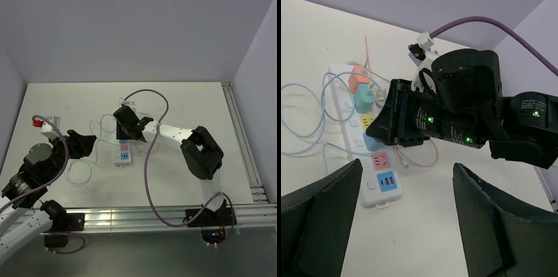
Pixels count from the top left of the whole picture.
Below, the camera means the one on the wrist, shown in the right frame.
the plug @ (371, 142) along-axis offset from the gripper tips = 0.19 meters
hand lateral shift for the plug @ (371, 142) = left: 0.08 meters
